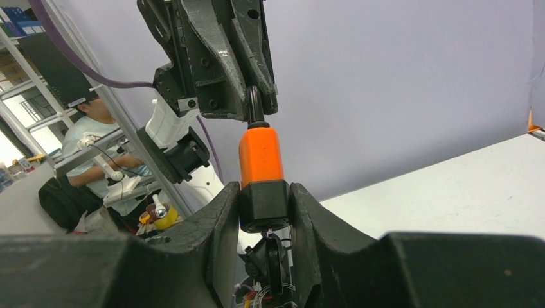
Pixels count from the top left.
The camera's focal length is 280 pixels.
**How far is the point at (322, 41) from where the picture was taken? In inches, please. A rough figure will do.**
That's 27in.

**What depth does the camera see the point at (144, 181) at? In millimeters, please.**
It's about 1396mm away.

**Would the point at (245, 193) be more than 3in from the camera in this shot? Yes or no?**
yes

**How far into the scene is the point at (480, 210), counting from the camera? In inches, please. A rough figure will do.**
It's roughly 24in from the lens.

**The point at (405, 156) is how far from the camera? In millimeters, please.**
About 831mm.

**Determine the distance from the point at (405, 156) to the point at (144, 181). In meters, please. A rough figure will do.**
It comes to 1.19m.

